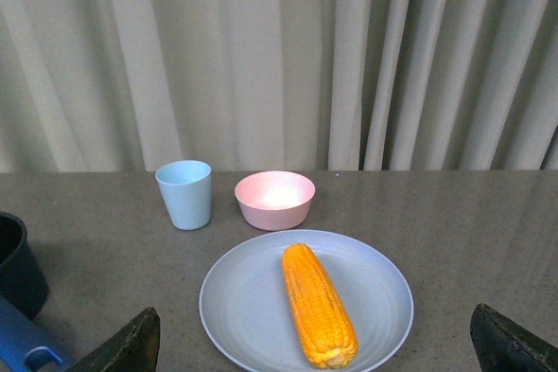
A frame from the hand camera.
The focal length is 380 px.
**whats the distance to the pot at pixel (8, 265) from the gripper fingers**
14.7 in

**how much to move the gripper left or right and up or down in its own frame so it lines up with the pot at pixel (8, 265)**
left: 10.7 in and down: 5.4 in

